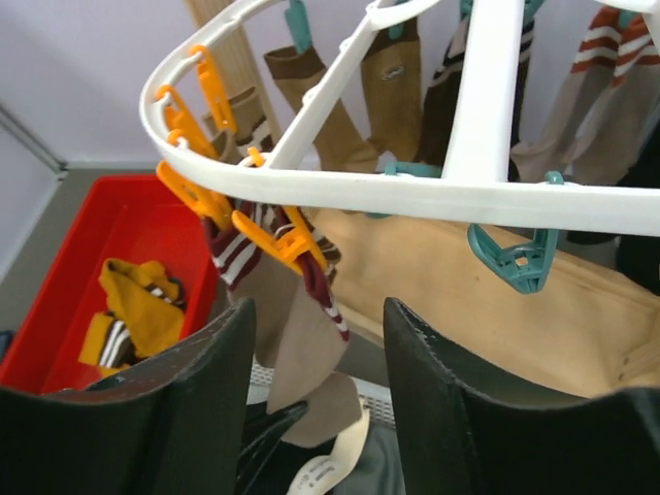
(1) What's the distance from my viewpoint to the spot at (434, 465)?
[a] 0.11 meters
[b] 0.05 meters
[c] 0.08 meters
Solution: c
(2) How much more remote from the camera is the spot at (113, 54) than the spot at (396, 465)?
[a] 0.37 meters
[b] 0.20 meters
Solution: b
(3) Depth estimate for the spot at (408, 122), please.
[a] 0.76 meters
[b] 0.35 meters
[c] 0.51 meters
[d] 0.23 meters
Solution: c
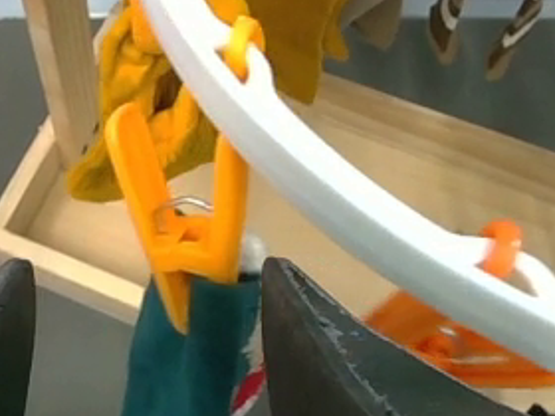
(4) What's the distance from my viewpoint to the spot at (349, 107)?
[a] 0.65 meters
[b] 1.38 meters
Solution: a
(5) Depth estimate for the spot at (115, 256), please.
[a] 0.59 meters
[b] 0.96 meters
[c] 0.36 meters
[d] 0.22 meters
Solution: a
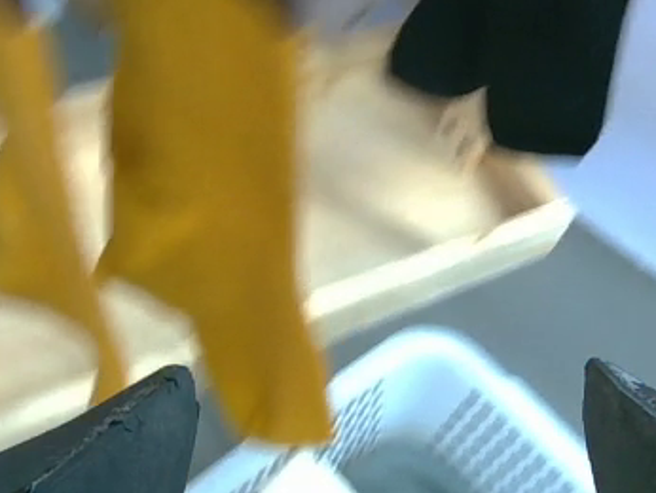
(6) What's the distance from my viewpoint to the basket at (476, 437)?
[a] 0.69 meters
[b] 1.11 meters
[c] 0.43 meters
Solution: c
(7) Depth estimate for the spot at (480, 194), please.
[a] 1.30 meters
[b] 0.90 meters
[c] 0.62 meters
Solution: c
